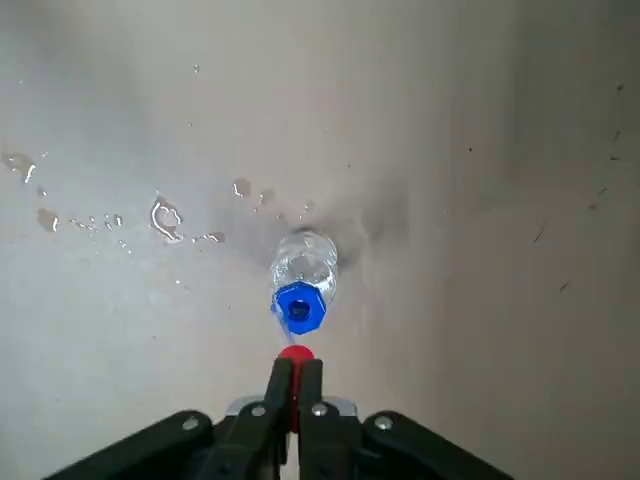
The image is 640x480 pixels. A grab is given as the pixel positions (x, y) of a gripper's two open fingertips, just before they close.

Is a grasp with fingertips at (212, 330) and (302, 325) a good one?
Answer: No

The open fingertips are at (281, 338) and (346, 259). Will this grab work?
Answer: Yes

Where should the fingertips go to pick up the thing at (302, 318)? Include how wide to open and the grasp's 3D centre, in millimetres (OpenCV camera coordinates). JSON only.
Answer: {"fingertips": [[263, 272], [342, 297]], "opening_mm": 61, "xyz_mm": [-13, 32, 284]}

